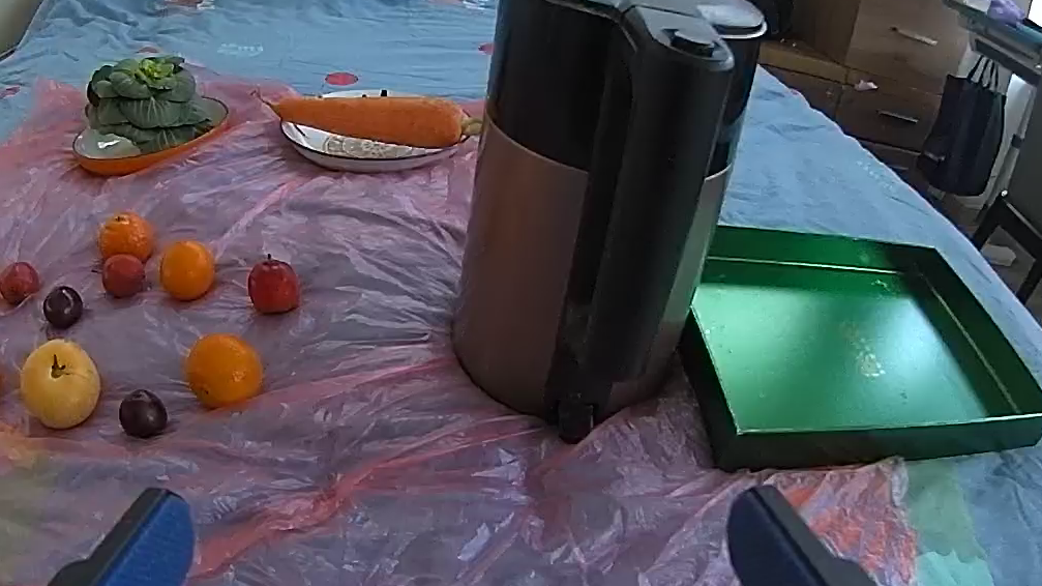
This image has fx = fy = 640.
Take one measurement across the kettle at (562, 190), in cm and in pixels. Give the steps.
Actual size ≈ 12.5 cm
Opposite edges: (476, 170), (715, 226)
Size in the image = sqrt((715 - 476)^2 + (226 - 170)^2) = 245 px
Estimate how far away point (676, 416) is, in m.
0.352
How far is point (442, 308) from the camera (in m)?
0.425
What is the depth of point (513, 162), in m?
0.293
